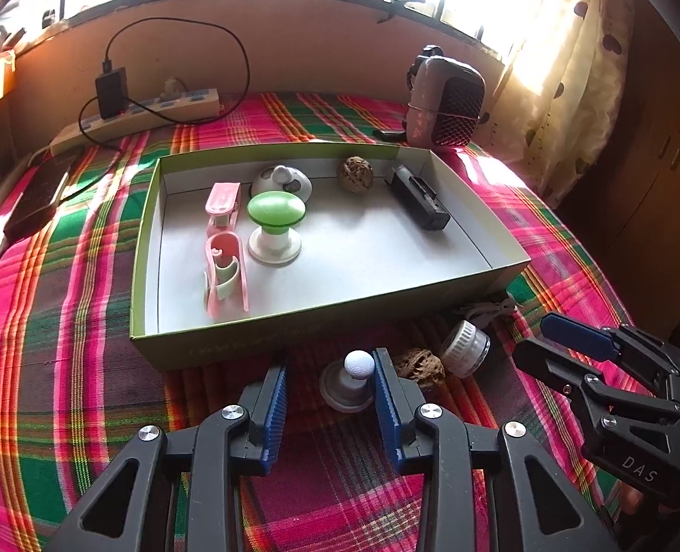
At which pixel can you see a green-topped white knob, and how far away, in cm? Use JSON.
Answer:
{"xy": [275, 225], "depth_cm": 14.5}

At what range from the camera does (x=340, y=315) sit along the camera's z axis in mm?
123

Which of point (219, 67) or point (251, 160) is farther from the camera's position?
point (219, 67)

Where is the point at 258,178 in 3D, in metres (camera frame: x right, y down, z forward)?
(-0.058, -0.071, 0.193)

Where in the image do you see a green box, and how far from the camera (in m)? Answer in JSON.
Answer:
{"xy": [145, 294], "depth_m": 0.111}

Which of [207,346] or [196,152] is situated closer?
[207,346]

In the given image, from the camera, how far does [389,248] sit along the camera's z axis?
0.643 ft

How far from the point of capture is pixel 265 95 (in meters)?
0.392

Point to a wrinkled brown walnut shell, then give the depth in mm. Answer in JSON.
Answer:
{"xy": [419, 367], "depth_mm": 117}

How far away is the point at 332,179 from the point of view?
236 mm

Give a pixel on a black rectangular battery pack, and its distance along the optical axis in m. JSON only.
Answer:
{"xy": [418, 197], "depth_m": 0.214}

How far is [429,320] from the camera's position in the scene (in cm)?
16.4

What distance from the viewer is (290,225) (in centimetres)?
14.8

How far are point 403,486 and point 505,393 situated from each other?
0.281ft

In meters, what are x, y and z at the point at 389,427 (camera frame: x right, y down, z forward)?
(0.015, 0.046, 0.077)

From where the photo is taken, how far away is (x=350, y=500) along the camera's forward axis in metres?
0.094

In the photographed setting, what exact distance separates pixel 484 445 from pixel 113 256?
0.217 m

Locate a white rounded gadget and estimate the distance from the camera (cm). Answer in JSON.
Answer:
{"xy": [282, 180], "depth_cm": 18.7}

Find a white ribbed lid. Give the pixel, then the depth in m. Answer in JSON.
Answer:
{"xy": [464, 348], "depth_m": 0.128}

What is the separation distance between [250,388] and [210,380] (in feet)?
0.129

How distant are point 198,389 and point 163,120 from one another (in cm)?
33.7

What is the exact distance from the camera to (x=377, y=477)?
0.339ft
